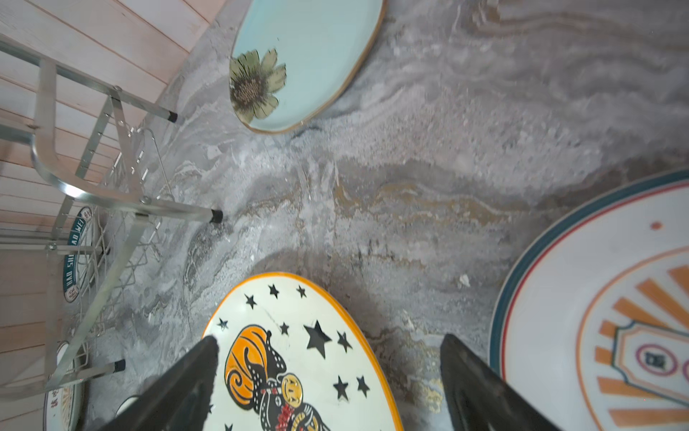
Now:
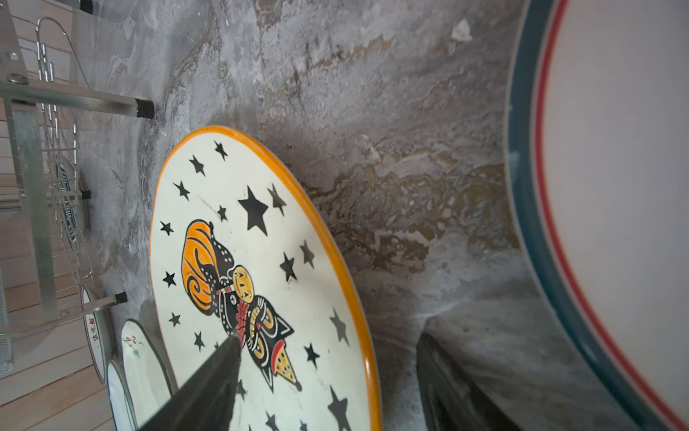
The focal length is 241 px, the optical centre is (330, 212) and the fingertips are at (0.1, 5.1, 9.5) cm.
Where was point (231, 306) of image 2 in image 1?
[275, 406]
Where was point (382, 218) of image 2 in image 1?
[413, 367]
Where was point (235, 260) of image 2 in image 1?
[288, 368]
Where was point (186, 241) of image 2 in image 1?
[237, 338]
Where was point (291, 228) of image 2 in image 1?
[351, 362]
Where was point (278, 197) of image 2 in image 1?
[346, 340]
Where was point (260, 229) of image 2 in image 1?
[319, 352]
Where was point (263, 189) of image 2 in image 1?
[332, 329]
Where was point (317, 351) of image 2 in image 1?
out of view
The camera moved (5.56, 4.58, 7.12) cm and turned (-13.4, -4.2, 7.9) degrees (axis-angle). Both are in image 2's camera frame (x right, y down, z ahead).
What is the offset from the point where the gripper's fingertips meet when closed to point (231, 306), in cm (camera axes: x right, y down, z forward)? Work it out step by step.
Same point in image 1: (275, 406)
Lens distortion: small
Without the rotation = (275, 406) rotated by (13.4, 4.2, -7.9) degrees = (319, 329)
Shift in x = 319 − 231 = 88 px
Pixels from centre = 319 − 330 = -11 px
Depth = (focal length × move right − pixels from centre × move ahead) ÷ shift = (241 × 5.56 − (-11) × 7.12) ÷ 88 = (1339.96 − (-78.32)) ÷ 88 = 1418.28 ÷ 88 = 16.1 cm
Right of the camera ≈ -6.6 cm
Down from the camera ≈ 5.8 cm
Offset = (right, down, depth) − fingertips = (-6.6, 5.8, 16.1) − (0.1, 5.1, 9.5) = (-6.7, 0.7, 6.6) cm
Between the fingers? no
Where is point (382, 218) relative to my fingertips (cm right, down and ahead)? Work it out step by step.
Same point in image 1: (413, 367)
Lens distortion: small, but non-square pixels can throw off triangulation
Depth ≈ 10.1 cm
Right of the camera = (x − centre x) × depth ÷ focal length = (382 − 330) × 10.1 ÷ 241 = 2.2 cm
Down from the camera = (y − centre y) × depth ÷ focal length = (218 − 212) × 10.1 ÷ 241 = 0.3 cm
Offset = (right, down, depth) − fingertips = (2.2, 0.3, 10.1) − (0.1, 5.1, 9.5) = (2.1, -4.8, 0.6) cm
Between the fingers? no
